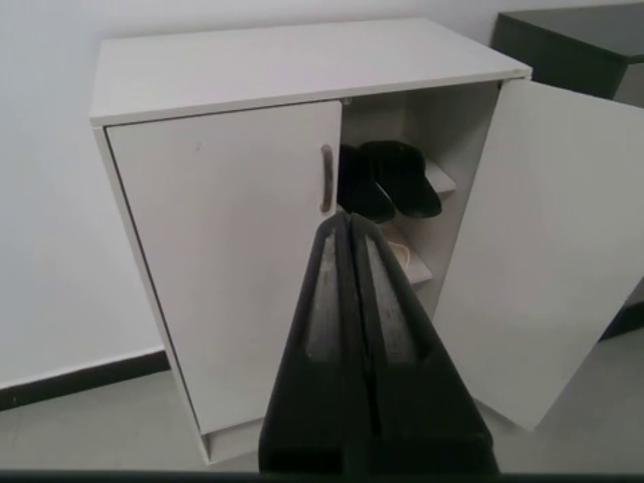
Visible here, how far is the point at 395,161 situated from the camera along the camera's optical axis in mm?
695

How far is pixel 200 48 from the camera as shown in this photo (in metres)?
0.540

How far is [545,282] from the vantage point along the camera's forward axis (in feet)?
2.070

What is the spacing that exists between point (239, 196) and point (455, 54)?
1.038 ft

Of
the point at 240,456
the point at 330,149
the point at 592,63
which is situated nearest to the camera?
the point at 330,149

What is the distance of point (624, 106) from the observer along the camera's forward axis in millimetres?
476

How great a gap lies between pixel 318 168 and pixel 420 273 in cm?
39.3

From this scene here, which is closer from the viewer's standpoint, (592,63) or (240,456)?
(592,63)

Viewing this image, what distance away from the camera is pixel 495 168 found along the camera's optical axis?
0.588 meters

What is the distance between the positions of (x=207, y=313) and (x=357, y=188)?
0.891 ft

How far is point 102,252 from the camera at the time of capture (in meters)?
0.765

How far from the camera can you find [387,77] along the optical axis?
18.62 inches

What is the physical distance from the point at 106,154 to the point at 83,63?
277 mm

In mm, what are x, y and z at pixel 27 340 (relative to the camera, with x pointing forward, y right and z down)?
(827, -564, 189)

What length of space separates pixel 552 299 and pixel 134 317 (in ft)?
2.461

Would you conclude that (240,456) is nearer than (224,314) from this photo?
No

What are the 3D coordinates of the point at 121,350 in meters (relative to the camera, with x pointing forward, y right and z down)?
(0.921, -0.425, 0.231)

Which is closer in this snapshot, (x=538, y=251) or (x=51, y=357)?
(x=538, y=251)

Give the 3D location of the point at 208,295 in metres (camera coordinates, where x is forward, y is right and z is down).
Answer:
(0.550, -0.142, 0.068)

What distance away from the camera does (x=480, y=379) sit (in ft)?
2.651

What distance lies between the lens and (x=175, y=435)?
890mm

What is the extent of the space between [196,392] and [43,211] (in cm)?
37.3

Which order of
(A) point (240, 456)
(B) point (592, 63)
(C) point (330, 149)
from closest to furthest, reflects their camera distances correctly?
(C) point (330, 149) < (B) point (592, 63) < (A) point (240, 456)
